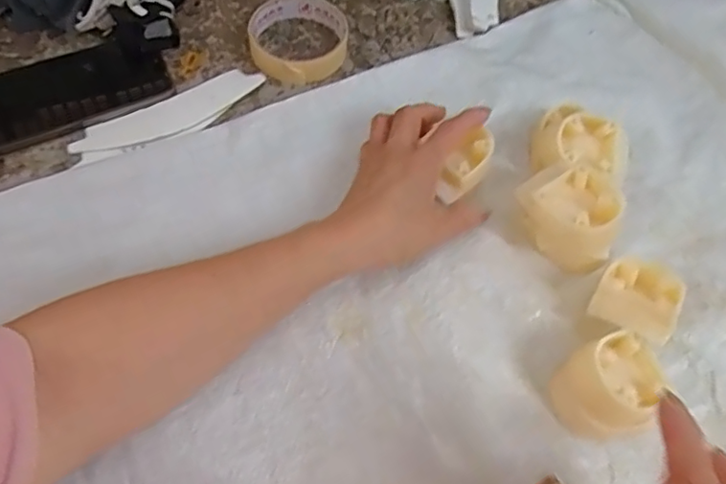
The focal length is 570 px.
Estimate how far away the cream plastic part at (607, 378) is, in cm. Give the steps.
Opposite edges: (548, 385), (666, 384)
Real span ≈ 7.0 cm
Span in pixels = √((666 - 548)² + (385 - 384)²) = 118 px
Distance from the camera = focal length · real span / span in pixels = 570 · 7.0 / 118 = 33.8 cm
